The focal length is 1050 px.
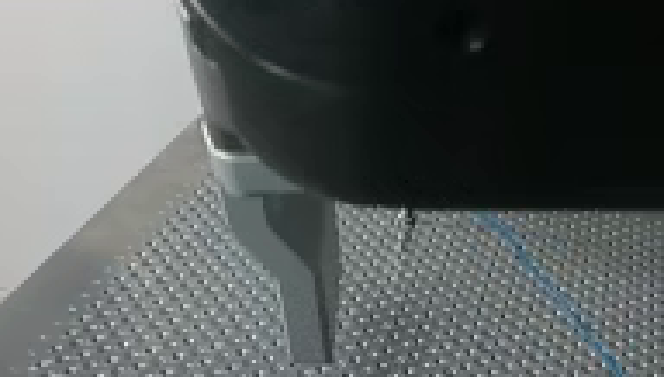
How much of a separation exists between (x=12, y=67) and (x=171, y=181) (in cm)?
86.5

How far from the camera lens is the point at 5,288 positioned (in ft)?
6.486

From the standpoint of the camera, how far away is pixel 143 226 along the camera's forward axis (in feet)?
2.995

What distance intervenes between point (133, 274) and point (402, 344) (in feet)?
0.729

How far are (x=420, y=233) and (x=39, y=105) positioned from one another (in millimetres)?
1009

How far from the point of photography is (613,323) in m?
0.832

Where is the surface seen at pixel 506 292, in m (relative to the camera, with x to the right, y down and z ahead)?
(0.145, 0.086, 0.864)

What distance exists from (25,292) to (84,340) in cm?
8.0

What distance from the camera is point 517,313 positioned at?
83.6 cm

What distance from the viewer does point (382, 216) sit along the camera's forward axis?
96.4 cm

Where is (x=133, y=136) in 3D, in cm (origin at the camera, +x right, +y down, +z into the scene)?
(-31.7, -8.1, 175.2)

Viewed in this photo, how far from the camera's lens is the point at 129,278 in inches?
33.11

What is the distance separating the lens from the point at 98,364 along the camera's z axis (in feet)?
2.423

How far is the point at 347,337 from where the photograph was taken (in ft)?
2.592

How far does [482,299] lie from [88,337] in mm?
308

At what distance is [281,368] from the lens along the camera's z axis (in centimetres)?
74.9

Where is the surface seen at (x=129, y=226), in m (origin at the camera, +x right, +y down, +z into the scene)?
(-0.170, 0.033, 0.911)

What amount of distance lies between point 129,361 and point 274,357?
0.329 ft
